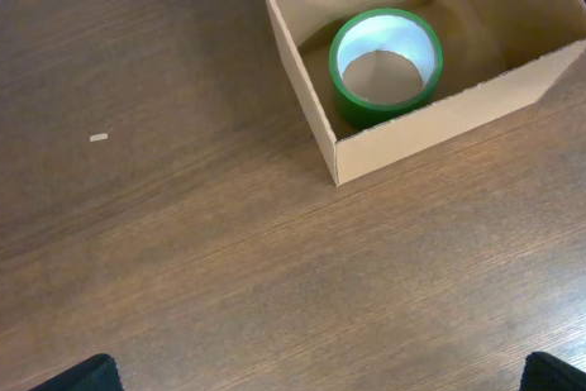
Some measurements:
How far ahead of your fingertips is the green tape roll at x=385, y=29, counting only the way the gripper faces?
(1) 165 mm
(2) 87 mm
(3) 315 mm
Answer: (3)
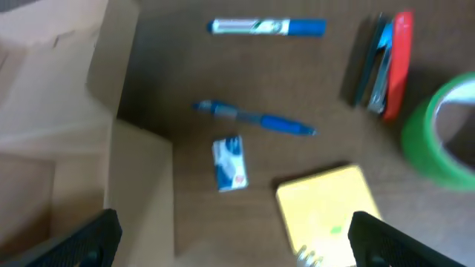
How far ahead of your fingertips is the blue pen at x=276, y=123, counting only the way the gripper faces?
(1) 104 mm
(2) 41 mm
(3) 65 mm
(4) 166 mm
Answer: (4)
